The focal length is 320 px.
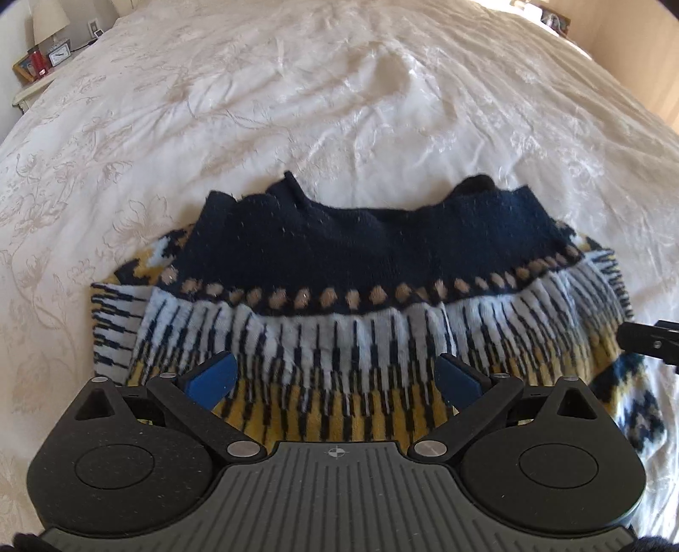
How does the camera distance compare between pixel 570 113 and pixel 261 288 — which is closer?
pixel 261 288

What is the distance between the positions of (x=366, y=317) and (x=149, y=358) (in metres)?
0.141

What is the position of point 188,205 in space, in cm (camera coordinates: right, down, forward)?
(-12.3, -6.5, 23.7)

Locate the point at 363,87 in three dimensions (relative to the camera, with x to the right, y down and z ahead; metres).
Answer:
(0.034, -0.246, 0.341)

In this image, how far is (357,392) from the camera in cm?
17.1

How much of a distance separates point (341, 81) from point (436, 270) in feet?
0.962

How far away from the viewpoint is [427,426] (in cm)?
16.3

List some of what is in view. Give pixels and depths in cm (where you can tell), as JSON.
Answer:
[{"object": "lamp", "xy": [49, 21]}, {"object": "cream embroidered bedspread", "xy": [339, 106], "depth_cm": 31.4}, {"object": "small knitted sweater", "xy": [339, 297], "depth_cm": 19.5}]

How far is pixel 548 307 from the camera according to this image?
0.194m

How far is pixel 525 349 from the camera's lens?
0.182 metres

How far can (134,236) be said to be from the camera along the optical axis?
0.221 metres

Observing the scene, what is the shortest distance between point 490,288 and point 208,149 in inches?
10.90

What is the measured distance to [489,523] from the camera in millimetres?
39

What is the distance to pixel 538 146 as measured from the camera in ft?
0.999

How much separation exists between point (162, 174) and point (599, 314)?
1.311ft

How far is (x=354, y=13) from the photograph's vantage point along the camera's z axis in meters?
0.552

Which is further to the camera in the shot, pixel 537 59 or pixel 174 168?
pixel 537 59

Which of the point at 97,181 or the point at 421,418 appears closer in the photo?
the point at 421,418
